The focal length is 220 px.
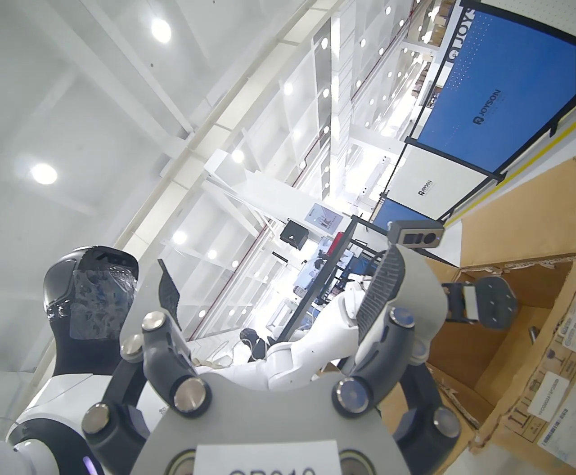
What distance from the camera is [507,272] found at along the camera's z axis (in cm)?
36.0

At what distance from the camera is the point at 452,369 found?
45.3 centimetres

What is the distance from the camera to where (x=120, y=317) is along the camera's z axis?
439mm

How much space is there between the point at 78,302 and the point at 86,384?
153 millimetres

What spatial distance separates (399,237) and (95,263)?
0.589 metres

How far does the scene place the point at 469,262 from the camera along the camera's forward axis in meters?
0.459

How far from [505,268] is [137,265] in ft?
2.577

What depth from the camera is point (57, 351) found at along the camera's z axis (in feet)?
1.280

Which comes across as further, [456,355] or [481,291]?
[456,355]

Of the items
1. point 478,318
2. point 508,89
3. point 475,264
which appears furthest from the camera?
point 508,89

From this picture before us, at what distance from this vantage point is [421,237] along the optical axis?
1.063ft

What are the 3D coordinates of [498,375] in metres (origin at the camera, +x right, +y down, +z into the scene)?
(0.441, 0.292, 0.399)

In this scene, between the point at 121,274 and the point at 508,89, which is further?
the point at 508,89

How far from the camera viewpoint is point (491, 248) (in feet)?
1.264

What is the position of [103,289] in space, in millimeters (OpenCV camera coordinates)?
(-368, 119, 438)

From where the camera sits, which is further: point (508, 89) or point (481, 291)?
point (508, 89)

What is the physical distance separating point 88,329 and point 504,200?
2.628 ft

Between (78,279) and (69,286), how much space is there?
0.021m

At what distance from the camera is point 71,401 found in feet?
0.975

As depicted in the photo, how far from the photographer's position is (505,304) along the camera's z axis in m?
0.217

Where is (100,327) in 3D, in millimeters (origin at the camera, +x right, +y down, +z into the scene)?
(-352, 186, 407)

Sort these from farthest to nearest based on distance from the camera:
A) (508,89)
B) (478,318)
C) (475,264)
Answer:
(508,89) > (475,264) > (478,318)

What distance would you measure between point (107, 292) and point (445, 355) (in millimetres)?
743
